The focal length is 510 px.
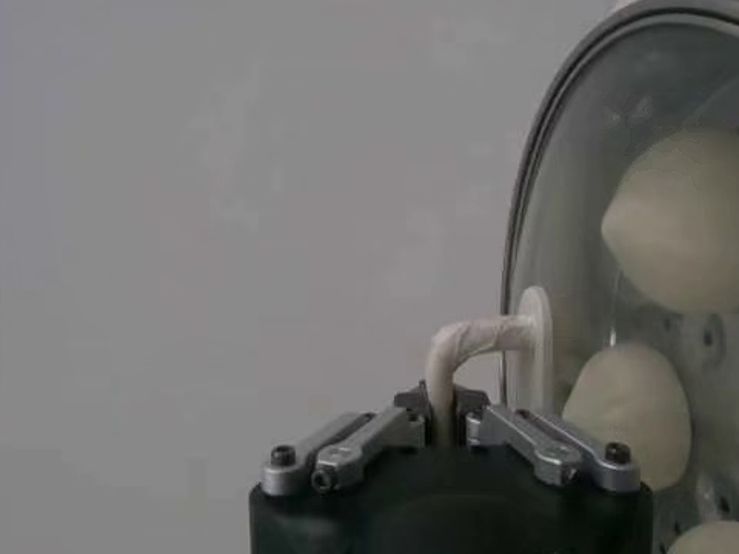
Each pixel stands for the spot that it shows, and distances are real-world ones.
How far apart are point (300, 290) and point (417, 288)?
121 mm

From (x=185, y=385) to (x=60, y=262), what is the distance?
0.168 metres

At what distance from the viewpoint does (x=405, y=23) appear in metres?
0.560

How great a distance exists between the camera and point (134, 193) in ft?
1.675

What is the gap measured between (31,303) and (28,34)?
0.845 ft

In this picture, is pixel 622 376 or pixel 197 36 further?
pixel 197 36

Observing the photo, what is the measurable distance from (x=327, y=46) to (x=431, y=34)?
11.6cm

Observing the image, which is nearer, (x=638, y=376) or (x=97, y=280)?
(x=638, y=376)

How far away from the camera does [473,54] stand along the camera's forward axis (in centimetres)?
55.8

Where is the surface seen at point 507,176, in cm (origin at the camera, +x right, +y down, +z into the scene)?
(15.1, -11.0, 54.6)

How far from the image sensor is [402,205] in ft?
1.774

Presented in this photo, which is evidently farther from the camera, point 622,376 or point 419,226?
point 419,226

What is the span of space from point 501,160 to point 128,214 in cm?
38.5

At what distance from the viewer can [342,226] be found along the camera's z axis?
21.07 inches

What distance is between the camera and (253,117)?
21.09 inches

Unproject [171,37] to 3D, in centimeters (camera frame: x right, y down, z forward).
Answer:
(-19.7, -23.9, 52.4)

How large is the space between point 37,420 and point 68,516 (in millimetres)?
94

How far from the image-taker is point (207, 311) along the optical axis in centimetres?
50.7

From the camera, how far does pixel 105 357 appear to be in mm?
504

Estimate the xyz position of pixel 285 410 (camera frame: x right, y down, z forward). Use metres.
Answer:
(-0.081, 0.130, 0.503)

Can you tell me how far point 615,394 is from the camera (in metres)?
0.266
